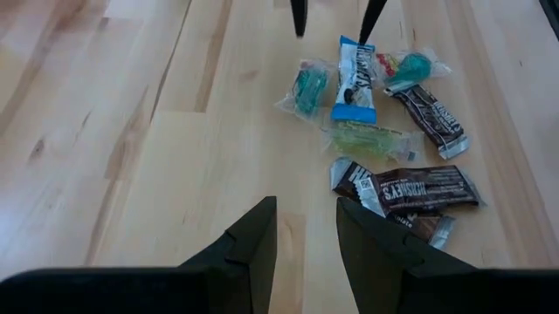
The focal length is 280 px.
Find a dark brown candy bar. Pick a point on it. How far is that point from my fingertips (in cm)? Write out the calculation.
Where the fingertips would meet: pixel (308, 208), depth ≈ 11.0 cm
Dark brown candy bar: pixel (439, 125), depth ≈ 21.5 cm
Forward = object depth - fingertip depth = 21.5 - 11.0 = 10.5 cm
Right of the fingertips ≈ 11.1 cm
Down from the fingertips ≈ -4.5 cm
Total distance = √(forward² + right² + down²) = √(10.5² + 11.1² + (-4.5)²) = 15.9 cm
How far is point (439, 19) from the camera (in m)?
0.279
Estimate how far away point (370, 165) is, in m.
0.208
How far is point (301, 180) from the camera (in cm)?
20.7
